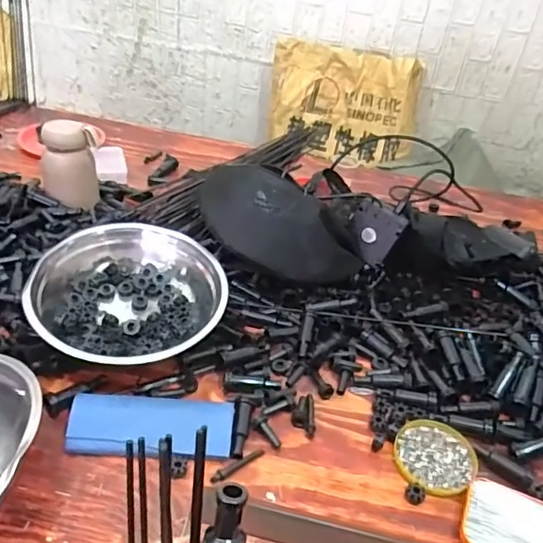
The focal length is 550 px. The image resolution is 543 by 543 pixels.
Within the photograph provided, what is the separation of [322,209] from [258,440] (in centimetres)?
30.7

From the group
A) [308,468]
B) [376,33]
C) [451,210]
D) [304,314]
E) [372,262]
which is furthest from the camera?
[376,33]

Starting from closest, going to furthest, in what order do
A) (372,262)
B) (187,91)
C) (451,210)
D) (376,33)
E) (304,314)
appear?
(304,314)
(372,262)
(451,210)
(376,33)
(187,91)

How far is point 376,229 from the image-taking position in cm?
77.3

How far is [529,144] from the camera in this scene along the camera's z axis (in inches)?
74.00

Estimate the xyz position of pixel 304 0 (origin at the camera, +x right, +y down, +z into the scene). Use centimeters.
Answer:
(10.8, -87.9, 176.9)

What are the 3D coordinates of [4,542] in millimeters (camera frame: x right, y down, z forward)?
(-230, 233, 470)

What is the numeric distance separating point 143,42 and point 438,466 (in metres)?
1.825

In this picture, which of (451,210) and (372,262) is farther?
(451,210)

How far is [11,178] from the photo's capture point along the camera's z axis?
3.115 feet

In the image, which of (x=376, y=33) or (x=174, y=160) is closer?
(x=174, y=160)

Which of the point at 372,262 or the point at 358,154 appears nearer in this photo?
the point at 372,262

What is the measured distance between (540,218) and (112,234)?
2.645 ft

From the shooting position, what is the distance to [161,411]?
58.1cm

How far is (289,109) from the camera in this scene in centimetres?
175.6

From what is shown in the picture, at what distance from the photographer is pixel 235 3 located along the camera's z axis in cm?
180.5

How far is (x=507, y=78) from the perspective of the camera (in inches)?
69.52

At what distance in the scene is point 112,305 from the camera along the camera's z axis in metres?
0.681

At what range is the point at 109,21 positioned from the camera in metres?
1.930

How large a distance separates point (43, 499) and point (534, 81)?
1837mm

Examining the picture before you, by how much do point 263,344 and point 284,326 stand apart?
41 mm

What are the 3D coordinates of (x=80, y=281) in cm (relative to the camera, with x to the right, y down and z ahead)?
(-24.1, 1.3, 69.0)

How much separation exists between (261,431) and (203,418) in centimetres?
6.4
